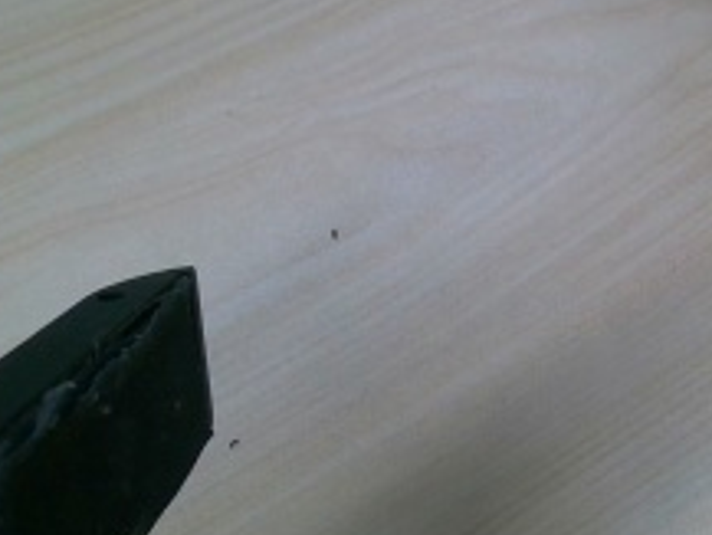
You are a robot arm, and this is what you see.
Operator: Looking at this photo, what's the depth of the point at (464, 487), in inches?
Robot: Its depth is about 5.9in.
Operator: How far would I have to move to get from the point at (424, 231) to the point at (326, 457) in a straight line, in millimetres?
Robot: Best guess: 56mm.
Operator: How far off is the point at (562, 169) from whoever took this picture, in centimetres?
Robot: About 17.0cm.
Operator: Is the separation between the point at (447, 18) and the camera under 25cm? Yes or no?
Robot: Yes.
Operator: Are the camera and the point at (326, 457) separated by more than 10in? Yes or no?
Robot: No.
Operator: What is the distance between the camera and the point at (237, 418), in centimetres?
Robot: Approximately 16.0cm.
